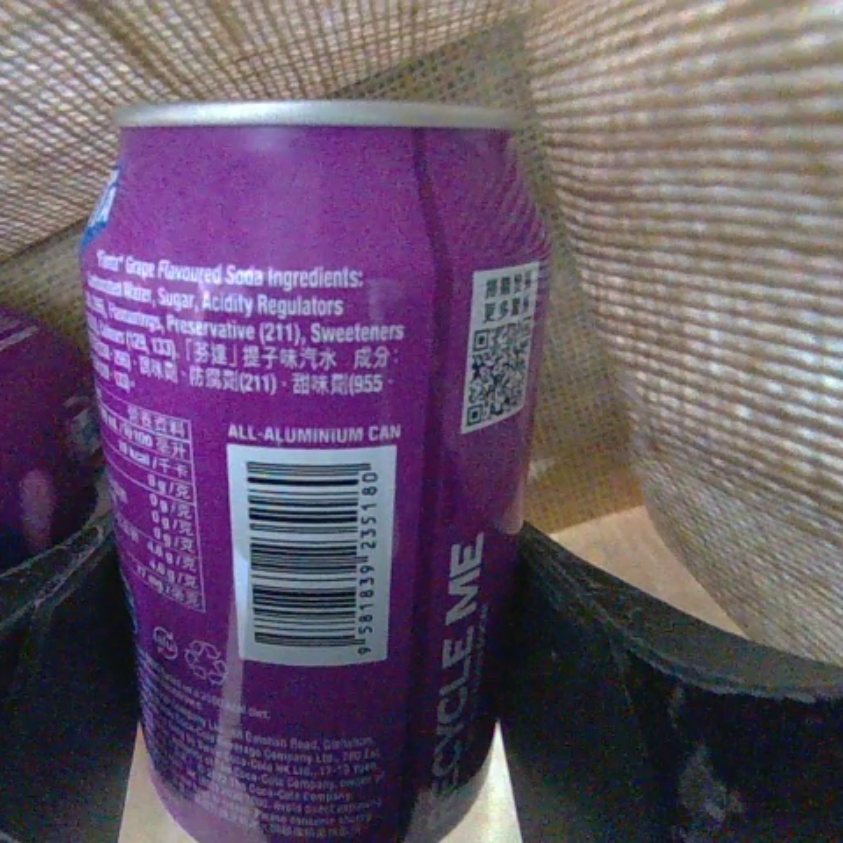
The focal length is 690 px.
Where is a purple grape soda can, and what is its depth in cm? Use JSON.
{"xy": [318, 441], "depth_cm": 7.4}
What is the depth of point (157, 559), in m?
0.088
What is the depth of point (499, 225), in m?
0.075
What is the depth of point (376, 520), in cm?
7.8
